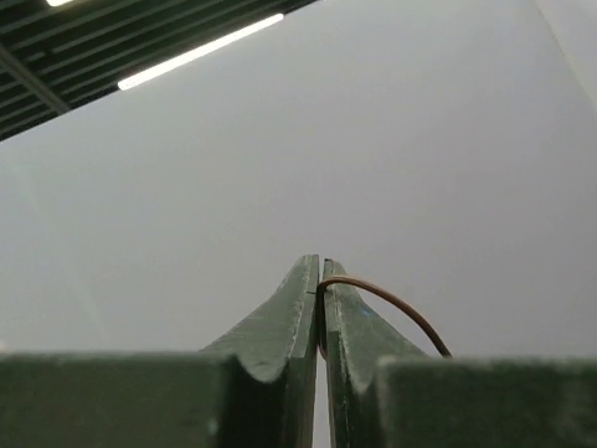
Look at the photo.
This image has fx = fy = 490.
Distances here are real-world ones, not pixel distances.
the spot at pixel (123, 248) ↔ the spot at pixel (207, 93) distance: 244mm
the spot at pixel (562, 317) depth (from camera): 723mm
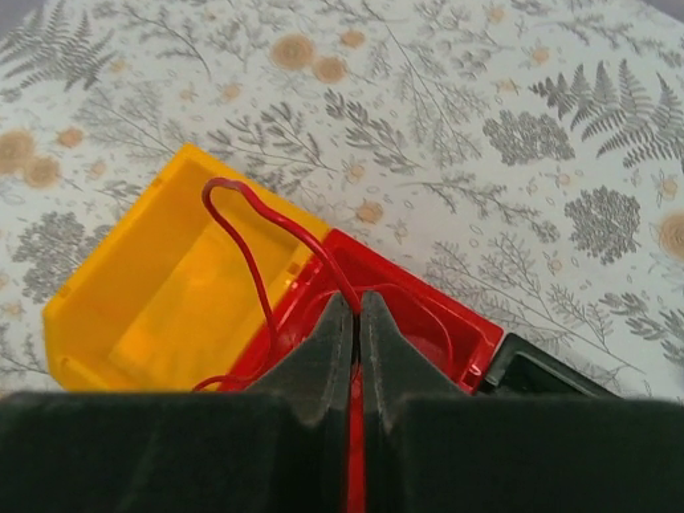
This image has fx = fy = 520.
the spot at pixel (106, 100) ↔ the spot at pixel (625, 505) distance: 520mm
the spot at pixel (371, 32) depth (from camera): 466mm
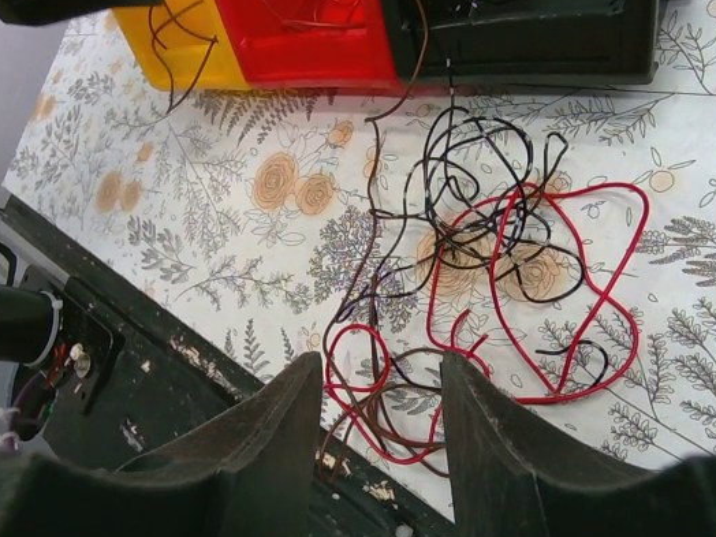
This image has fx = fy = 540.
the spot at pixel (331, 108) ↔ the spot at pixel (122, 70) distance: 302mm
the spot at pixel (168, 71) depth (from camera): 403mm
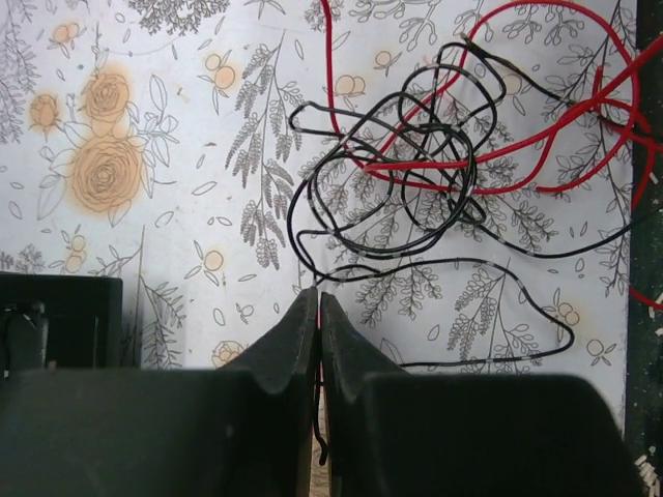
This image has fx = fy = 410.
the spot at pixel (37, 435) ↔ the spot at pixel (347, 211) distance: 151mm
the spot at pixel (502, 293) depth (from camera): 158mm
